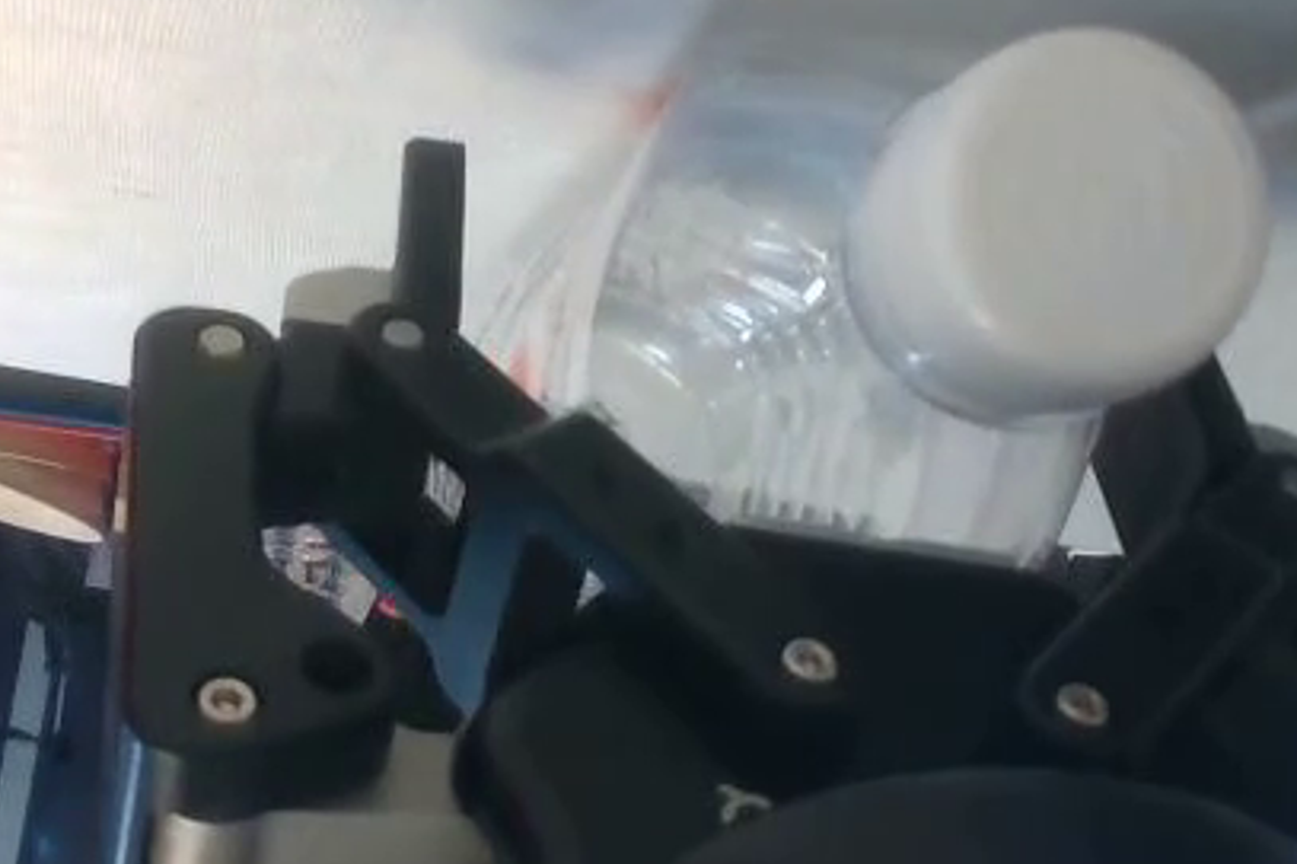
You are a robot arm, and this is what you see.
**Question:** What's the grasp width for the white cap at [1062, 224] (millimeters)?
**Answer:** About 39 mm

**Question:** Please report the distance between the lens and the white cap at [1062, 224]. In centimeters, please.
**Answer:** About 17.9 cm

